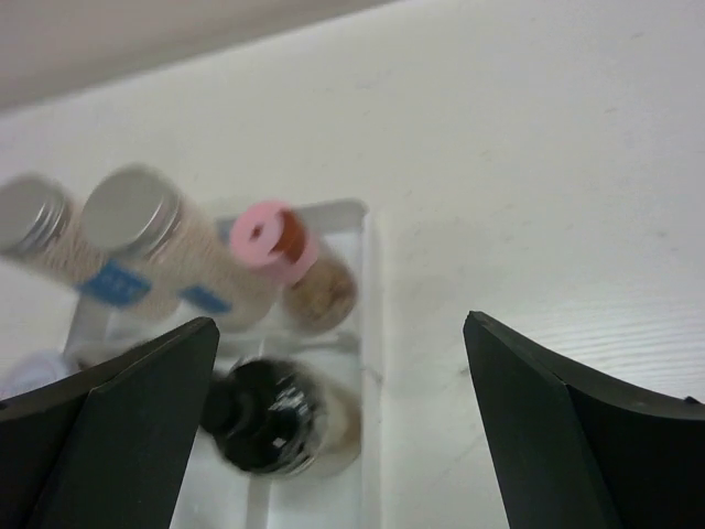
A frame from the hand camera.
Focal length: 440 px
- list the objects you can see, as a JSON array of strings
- ["jar with silver lid", "jar with silver lid", "small jar with pink cap", "bottle with black cap", "white divided tray", "white surface", "black gripper fingers"]
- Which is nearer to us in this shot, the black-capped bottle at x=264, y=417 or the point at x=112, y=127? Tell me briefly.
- The black-capped bottle at x=264, y=417.
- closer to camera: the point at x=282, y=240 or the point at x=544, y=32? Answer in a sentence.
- Pretty sure it's the point at x=282, y=240.
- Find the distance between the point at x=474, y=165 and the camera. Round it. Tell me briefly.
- 0.38 m, roughly.
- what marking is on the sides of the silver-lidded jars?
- blue labels
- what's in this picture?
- A blurry view between two black gripper fingers of a white divided tray holding several jars and bottles on a white surface.
